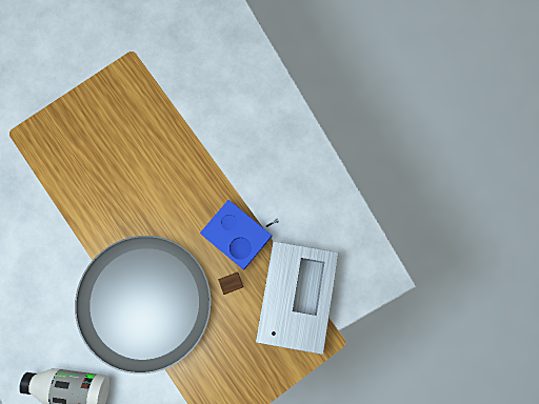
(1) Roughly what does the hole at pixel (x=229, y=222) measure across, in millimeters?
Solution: 25 mm
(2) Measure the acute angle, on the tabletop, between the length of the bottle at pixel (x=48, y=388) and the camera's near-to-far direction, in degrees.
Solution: 81 deg
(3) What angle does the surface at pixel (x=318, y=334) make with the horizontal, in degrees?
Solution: 0 deg
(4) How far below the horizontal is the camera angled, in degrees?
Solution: 80 deg
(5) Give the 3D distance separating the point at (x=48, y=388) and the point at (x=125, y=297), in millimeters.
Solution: 163 mm
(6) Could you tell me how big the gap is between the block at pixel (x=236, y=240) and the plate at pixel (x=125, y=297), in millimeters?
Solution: 32 mm
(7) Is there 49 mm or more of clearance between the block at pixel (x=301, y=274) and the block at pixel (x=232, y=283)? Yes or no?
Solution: no
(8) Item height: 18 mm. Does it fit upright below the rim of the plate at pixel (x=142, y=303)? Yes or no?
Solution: no
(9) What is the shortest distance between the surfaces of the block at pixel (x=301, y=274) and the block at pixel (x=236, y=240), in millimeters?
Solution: 8 mm
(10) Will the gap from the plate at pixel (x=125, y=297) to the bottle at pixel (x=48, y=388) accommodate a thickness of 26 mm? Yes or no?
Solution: no
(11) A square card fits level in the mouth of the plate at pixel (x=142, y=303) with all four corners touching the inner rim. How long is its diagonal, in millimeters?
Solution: 203 mm
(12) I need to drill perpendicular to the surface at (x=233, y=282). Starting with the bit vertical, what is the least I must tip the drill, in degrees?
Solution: 1 deg
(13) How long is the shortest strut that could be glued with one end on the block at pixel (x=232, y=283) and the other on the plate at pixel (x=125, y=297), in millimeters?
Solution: 16 mm
